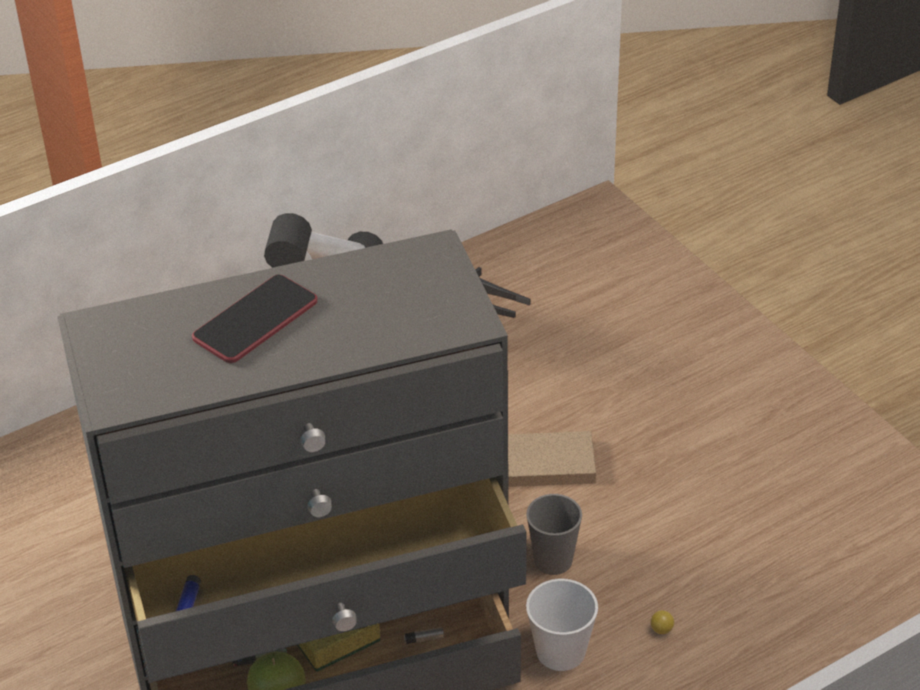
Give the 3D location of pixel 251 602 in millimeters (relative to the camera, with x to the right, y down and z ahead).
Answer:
(-233, 288, 2156)

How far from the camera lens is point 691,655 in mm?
2480

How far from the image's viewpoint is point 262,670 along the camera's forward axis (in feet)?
7.816

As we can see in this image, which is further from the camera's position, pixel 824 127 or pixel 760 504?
pixel 824 127

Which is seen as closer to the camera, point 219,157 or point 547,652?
point 547,652

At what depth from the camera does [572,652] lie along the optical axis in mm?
2432

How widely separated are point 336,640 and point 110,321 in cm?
54.2

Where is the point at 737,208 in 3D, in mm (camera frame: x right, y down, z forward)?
(658, -322, 4559)

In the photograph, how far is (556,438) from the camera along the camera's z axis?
274.1 centimetres

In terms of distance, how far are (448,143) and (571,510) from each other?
2.229ft

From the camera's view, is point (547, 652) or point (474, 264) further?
point (474, 264)

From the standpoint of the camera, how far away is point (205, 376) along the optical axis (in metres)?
2.103

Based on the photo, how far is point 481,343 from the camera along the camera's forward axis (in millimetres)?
2137

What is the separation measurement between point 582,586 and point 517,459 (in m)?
0.308

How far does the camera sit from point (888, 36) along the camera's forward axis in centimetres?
479.9

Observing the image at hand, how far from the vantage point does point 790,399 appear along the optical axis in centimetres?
282.1

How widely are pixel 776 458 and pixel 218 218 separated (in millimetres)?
871

